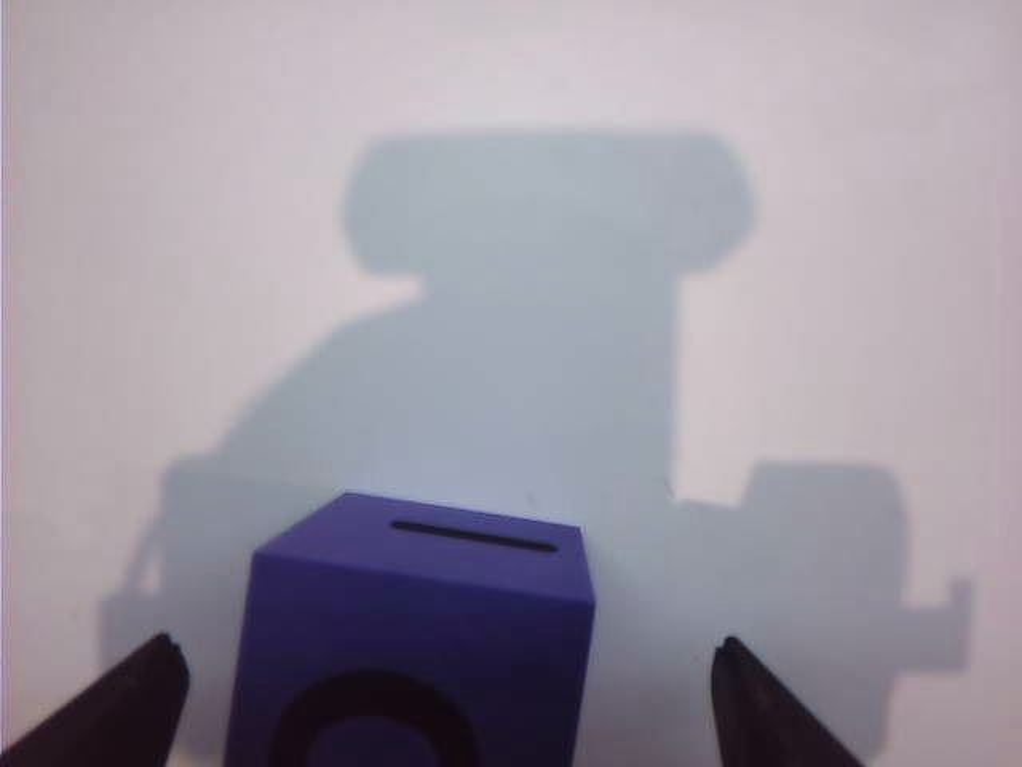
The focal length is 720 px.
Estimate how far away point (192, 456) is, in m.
0.157
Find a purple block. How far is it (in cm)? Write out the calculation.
Location: (417, 635)
Endpoints: (244, 624), (585, 667)
Apparent span = √((585 - 244)² + (667 - 624)²) = 344 px
Actual span ≈ 4.9 cm
Depth = focal length × actual span / apparent span = 720 × 4.9 / 344 = 10.3 cm
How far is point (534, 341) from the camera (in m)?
0.154
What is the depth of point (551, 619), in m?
0.103
